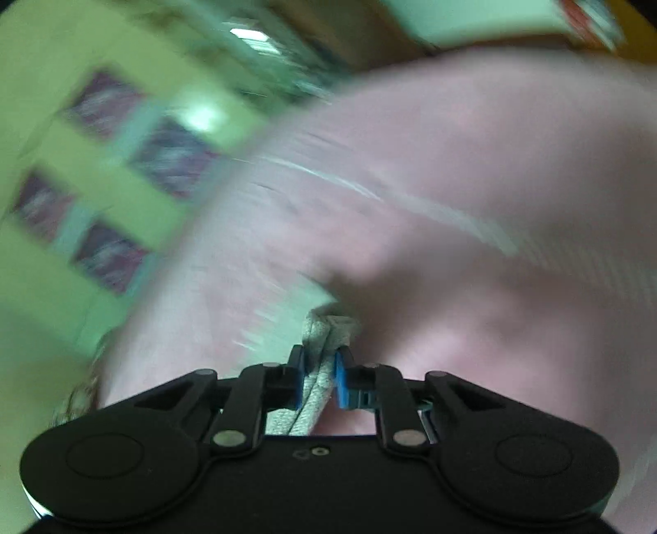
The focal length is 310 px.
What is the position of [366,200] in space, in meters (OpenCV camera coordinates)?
(0.042, -0.077, 0.288)

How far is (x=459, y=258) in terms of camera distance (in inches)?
6.90

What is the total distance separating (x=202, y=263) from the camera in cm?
61.3

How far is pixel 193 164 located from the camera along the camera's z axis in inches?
65.25

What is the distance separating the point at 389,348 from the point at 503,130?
0.19 m

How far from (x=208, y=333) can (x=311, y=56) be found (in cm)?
496.1

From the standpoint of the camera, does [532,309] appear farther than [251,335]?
No

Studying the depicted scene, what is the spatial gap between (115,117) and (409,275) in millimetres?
1972

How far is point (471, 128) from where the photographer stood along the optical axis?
22.6 cm

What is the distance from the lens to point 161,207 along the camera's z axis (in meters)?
1.67

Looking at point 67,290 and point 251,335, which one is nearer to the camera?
point 251,335

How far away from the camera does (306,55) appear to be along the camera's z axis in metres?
3.87

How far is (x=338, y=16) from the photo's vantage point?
1740mm

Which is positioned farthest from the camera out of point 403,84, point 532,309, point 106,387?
point 106,387

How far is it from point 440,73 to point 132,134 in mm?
1799

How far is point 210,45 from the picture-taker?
1611 millimetres

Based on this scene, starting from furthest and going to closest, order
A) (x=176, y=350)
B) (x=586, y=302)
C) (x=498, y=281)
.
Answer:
(x=176, y=350)
(x=498, y=281)
(x=586, y=302)

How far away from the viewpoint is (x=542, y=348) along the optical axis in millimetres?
112

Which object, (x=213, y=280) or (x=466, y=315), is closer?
(x=466, y=315)

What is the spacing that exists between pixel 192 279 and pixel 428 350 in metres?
0.56

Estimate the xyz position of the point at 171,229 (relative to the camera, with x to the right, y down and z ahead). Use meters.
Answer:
(-0.946, -0.318, 1.736)

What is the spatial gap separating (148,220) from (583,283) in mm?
1996

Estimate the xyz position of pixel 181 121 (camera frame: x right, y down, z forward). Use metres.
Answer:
(-0.851, -0.951, 1.531)
